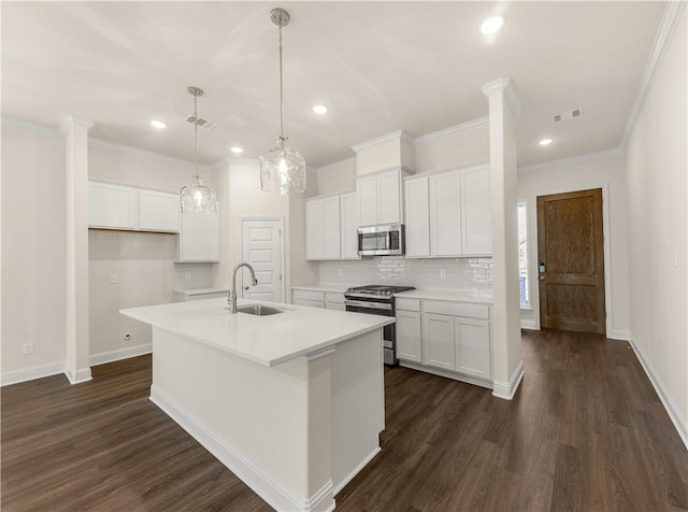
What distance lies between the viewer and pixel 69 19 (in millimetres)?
2119

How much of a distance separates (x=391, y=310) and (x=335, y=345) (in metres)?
2.06

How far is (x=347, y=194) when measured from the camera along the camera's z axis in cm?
481

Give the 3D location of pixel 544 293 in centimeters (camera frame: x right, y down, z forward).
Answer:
(346, 64, 545)

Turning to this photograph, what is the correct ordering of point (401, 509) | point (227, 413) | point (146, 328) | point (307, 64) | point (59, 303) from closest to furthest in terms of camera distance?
point (401, 509)
point (227, 413)
point (307, 64)
point (59, 303)
point (146, 328)

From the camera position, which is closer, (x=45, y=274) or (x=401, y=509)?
(x=401, y=509)

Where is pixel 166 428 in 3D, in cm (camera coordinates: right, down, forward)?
(-142, 138, 252)

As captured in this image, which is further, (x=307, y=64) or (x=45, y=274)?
(x=45, y=274)

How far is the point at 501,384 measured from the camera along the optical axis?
2951 millimetres

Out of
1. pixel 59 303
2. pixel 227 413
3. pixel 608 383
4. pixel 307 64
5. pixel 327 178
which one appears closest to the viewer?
pixel 227 413

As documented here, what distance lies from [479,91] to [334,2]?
1752 mm

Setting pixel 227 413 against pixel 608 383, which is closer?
pixel 227 413

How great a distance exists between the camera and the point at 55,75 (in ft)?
8.95

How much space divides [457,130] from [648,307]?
110 inches

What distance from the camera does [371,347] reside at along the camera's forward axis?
2141mm

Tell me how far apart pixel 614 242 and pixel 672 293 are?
2.92 metres

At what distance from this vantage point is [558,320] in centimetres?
535

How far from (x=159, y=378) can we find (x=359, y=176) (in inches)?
132

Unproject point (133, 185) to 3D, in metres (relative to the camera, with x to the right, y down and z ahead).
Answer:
(-2.83, -0.95, 4.25)

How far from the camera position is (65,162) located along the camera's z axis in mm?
3873

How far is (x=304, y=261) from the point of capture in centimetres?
543

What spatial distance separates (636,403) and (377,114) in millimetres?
3697

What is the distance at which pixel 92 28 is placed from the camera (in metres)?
2.20
